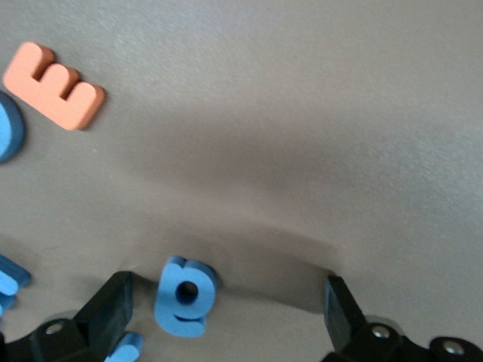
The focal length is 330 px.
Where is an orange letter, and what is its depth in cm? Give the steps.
Pixel: (50, 88)
Edge pixels: (37, 109), (66, 67)
Apparent size = sqrt((66 - 37)**2 + (109 - 67)**2) = 51 px
Real size ~ 2.0 cm
Depth = focal length * real size / apparent size = 330 * 2.0 / 51 = 12.9 cm
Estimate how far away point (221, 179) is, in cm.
13.6
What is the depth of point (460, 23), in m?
0.124
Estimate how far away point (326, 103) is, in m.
0.130
